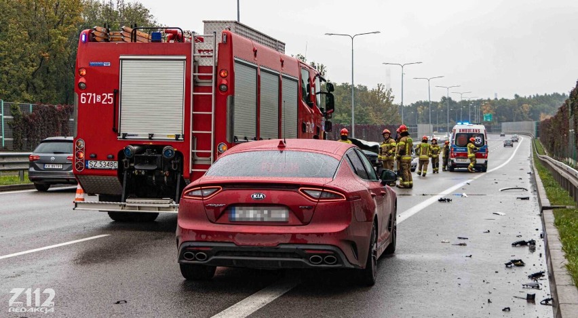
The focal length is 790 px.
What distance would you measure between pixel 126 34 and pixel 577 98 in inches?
706

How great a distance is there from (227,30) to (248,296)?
5518 millimetres

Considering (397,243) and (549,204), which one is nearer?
(397,243)

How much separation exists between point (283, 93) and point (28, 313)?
27.7 ft

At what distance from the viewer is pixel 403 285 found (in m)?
7.41

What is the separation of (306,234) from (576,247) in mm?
3655

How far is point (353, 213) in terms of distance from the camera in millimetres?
6812

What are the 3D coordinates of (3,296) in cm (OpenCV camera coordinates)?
(-237, 114, 658)

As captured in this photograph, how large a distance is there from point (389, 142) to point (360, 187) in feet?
50.5

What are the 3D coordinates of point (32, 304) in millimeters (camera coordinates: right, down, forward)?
(-2039, 1156, 6305)

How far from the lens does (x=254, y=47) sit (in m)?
12.4

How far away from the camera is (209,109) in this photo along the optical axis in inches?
447

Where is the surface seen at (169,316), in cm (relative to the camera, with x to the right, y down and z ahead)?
(-90, 119, 597)

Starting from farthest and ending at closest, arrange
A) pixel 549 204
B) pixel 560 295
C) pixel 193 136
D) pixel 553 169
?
pixel 553 169
pixel 549 204
pixel 193 136
pixel 560 295

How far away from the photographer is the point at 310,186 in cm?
674

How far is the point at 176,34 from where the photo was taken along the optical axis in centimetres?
1186

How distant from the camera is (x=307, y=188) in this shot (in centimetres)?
674

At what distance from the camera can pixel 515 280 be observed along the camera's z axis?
7742mm

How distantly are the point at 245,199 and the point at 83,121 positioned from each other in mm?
5692

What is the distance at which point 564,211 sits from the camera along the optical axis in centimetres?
1288

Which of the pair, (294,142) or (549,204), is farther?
(549,204)

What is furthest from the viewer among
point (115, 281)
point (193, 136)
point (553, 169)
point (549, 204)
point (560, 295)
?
point (553, 169)

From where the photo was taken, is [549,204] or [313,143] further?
[549,204]
